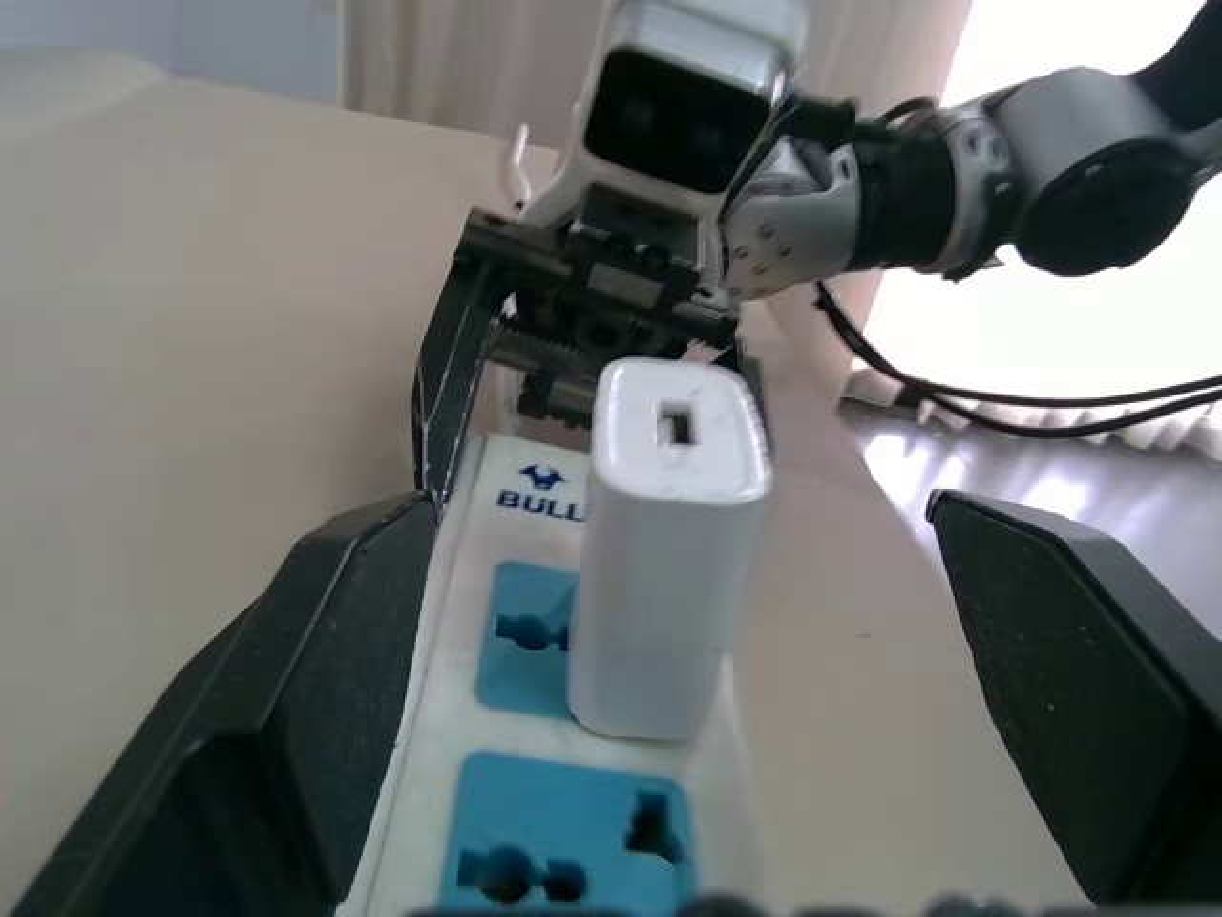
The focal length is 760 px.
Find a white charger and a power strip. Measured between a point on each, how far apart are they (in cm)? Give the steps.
White charger: at (680, 469), depth ≈ 10.5 cm
Power strip: at (516, 514), depth ≈ 16.2 cm
Difference across the image ≈ 3.2 cm
Depth difference = 16.2 - 10.5 = 5.7 cm
Total distance = sqrt(difference across the image^2 + depth difference^2) = sqrt(3.2^2 + 5.7^2) = 6.5 cm
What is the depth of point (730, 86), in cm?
16.4
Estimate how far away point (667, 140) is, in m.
0.180
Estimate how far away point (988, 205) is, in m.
0.268
